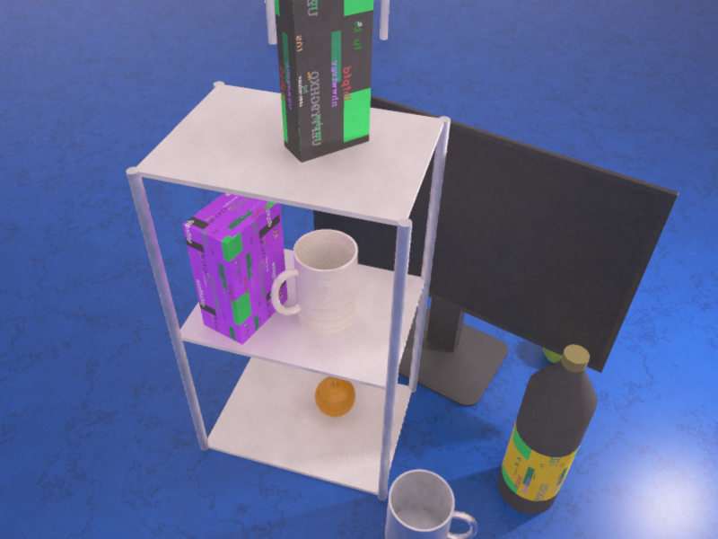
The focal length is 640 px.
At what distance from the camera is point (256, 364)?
113.9cm

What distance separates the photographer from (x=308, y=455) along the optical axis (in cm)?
100.7

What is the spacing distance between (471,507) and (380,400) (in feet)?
0.75

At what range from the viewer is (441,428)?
1.05 metres

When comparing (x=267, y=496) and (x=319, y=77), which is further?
(x=267, y=496)

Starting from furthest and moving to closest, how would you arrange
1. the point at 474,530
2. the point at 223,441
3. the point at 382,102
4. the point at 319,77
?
the point at 223,441 → the point at 382,102 → the point at 474,530 → the point at 319,77

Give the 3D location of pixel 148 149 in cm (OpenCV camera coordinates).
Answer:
(-54.6, -31.1, 166.4)

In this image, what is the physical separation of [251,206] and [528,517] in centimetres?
60.5

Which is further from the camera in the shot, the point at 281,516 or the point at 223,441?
the point at 223,441

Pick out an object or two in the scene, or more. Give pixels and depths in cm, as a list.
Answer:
- box [236,262]: 74.9 cm

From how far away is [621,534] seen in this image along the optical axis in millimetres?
926

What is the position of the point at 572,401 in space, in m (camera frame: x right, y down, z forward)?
(0.260, 0.160, 0.783)

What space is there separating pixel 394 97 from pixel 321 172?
1.30 metres

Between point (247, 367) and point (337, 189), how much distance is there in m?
0.57

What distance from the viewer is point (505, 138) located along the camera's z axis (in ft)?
2.77

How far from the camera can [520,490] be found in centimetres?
91.7

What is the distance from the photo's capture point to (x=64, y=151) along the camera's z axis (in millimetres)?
1651

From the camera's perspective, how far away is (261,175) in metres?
0.67
